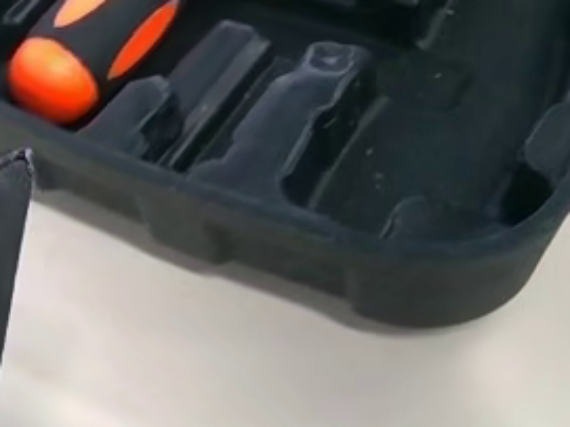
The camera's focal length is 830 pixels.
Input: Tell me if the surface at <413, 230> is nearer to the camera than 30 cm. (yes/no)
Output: yes
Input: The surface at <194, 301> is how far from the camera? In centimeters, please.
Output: 17.2
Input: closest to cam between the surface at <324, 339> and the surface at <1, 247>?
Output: surface at <1, 247>
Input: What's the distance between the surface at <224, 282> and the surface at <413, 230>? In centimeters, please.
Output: 4.0
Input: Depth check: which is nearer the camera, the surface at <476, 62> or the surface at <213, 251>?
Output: surface at <213, 251>
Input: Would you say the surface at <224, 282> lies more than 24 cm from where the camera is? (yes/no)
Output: no
